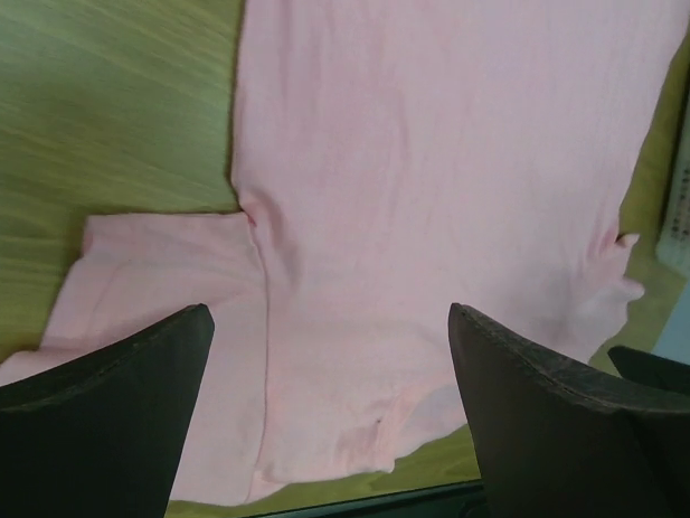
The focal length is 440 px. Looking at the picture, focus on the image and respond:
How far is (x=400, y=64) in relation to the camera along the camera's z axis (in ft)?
0.848

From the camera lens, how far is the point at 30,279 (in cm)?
19.2

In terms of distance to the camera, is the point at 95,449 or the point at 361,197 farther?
the point at 361,197

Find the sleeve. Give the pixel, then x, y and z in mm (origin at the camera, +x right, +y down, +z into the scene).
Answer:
(153, 283), at (-97, 13, 222)

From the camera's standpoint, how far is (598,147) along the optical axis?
400 millimetres

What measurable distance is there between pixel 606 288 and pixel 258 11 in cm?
48.2

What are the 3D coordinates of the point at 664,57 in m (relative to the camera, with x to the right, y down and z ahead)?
(0.303, -0.191, 0.413)

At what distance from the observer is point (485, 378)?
0.376ft

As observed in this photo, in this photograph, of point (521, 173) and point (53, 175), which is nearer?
point (53, 175)

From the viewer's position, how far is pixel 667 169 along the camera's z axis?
1.622 feet

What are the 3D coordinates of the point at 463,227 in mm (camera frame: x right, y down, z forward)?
(91, -24, 336)

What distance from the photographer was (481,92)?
30.0 cm

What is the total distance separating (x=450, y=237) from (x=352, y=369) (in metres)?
0.123

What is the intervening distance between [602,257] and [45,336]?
19.88 inches

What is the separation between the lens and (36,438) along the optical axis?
0.067 m

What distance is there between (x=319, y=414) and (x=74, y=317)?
17.9 centimetres

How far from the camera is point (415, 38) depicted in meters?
0.258

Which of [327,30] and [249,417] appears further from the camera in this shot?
[249,417]
